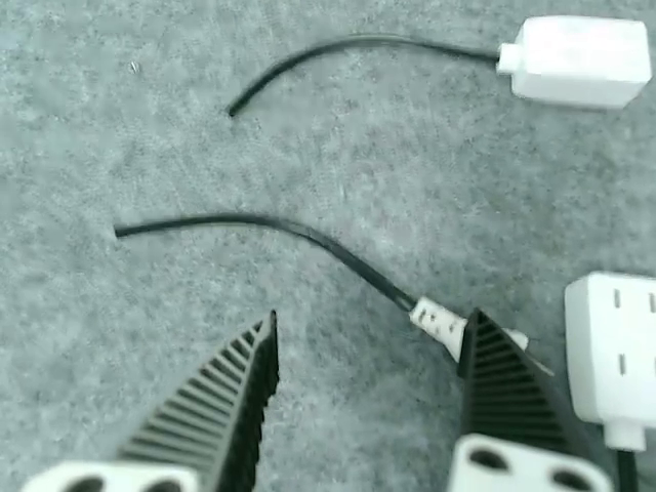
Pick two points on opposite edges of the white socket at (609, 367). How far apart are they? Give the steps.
Real span ≈ 5.1 cm
Edges: (609, 273), (609, 447)
Span in pixels = 447 - 273 = 174 px
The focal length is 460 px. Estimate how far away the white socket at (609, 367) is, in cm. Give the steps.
Distance = focal length · real span / span in pixels = 460 · 5.1 / 174 = 13.5 cm
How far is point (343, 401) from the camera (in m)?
0.154
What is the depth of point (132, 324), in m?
0.161
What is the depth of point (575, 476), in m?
0.073
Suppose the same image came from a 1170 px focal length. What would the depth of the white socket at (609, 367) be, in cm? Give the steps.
Distance = focal length · real span / span in pixels = 1170 · 5.1 / 174 = 34.3 cm
